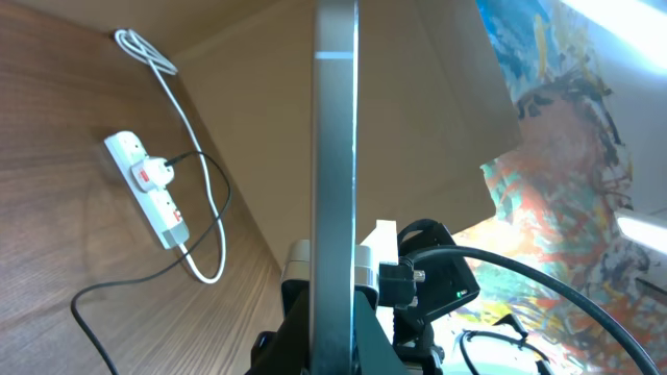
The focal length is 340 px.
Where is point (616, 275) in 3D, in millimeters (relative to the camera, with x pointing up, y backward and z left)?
(-714, -2731, -2312)

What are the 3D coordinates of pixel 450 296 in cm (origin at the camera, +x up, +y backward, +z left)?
(-7.9, -24.7, -8.6)

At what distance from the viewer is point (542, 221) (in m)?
2.65

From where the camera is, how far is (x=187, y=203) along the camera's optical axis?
0.68 meters

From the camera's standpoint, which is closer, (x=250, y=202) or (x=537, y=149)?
(x=250, y=202)

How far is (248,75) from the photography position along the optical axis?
898 millimetres

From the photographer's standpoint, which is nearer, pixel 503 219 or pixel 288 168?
pixel 288 168

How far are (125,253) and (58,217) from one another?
0.10 m

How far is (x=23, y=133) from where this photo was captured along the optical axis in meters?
0.40

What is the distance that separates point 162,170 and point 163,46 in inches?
17.88

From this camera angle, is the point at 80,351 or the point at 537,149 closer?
the point at 80,351

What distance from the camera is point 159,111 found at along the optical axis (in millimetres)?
729

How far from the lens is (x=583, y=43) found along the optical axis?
2358mm

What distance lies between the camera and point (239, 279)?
2.467ft

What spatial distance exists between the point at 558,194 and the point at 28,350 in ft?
10.03

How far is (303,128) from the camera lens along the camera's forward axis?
926 millimetres

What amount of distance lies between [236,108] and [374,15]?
43.7 centimetres

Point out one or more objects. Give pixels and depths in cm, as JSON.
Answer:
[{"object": "phone", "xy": [336, 135], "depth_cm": 6.4}]
